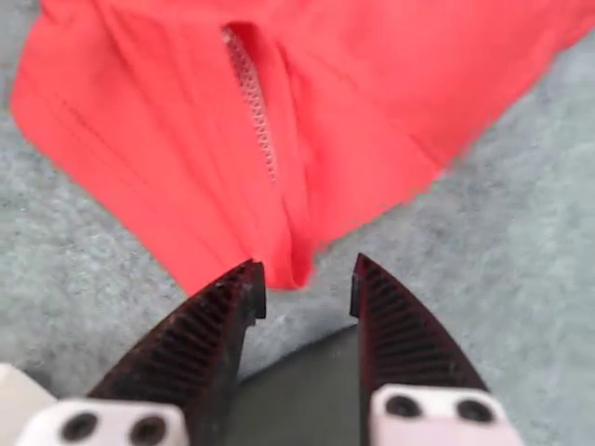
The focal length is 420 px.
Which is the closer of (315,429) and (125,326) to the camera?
(125,326)

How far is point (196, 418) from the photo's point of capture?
0.250 feet

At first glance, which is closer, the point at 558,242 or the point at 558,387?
the point at 558,242

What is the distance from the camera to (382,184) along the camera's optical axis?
0.178 metres

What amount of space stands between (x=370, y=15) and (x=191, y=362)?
5.46 inches

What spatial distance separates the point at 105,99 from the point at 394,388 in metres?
0.132

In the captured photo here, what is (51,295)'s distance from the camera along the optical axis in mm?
163

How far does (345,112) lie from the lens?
16.9cm

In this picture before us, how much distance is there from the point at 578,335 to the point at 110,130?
267mm

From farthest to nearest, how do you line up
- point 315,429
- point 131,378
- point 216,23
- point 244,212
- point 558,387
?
point 558,387
point 315,429
point 244,212
point 216,23
point 131,378

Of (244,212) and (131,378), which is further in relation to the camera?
(244,212)

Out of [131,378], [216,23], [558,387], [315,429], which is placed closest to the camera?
[131,378]

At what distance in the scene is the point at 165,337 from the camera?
0.317 ft

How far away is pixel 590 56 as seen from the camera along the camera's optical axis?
18.9 cm

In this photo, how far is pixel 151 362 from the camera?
8.9 centimetres

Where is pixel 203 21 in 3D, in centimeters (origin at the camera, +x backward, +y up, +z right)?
(-14.5, 6.7, -3.0)

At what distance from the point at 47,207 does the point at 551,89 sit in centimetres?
21.5

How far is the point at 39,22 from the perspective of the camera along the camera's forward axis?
13.8cm

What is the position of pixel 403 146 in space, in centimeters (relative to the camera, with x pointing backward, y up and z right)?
(-17.8, 3.0, 4.7)

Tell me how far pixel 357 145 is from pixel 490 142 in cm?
6.4

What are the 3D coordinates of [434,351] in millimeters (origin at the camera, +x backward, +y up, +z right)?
(-92, -29, 31)

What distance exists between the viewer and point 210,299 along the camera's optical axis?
112 millimetres

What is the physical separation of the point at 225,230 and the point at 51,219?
0.063 metres
